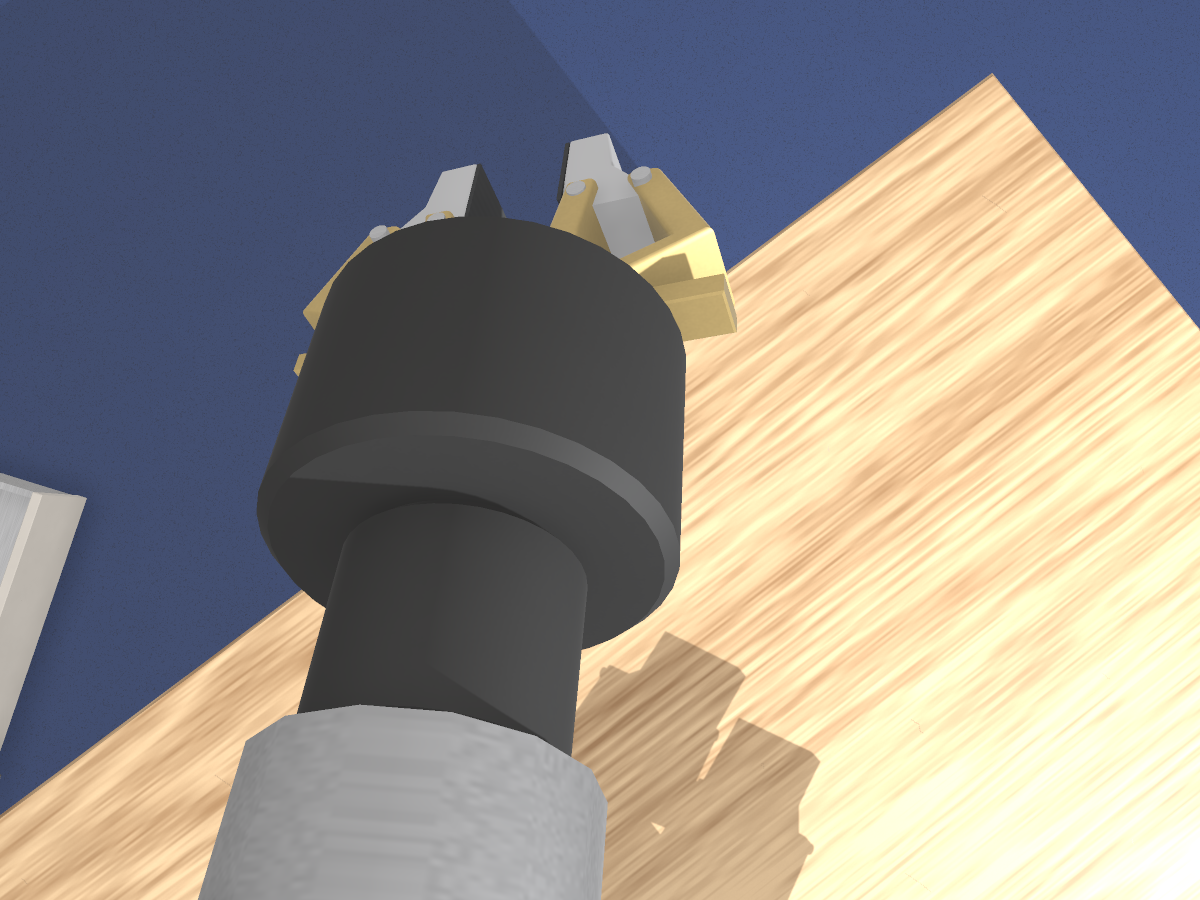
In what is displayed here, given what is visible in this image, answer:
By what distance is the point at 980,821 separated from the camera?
609 mm

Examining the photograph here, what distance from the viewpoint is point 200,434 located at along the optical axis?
1.35 m

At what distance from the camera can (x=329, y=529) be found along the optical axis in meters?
0.19

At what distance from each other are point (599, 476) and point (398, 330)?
43mm

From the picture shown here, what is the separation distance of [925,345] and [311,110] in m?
1.02

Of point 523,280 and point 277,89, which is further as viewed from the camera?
point 277,89

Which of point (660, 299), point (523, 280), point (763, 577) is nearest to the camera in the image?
point (523, 280)

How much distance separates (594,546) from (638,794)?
46.2cm

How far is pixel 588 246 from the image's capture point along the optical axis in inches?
7.79

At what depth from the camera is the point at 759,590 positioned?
2.033 feet

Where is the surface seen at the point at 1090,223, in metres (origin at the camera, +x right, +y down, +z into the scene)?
(0.295, -0.136, 0.637)

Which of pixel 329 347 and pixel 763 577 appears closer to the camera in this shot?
pixel 329 347

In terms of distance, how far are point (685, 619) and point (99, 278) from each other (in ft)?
3.52

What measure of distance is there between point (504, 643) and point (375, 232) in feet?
0.41

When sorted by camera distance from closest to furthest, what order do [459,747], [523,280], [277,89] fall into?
[459,747] < [523,280] < [277,89]

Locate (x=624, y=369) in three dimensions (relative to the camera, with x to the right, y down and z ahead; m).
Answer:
(0.004, -0.014, 0.186)

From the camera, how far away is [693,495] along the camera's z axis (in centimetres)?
62.4

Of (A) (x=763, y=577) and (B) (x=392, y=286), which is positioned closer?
(B) (x=392, y=286)

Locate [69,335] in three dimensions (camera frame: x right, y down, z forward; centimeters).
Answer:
(-68.2, -14.7, 136.4)

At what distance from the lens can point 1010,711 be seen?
0.61 m

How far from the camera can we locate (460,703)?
0.15 meters

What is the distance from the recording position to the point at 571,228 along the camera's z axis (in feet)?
0.74

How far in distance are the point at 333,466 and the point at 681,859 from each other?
1.640ft
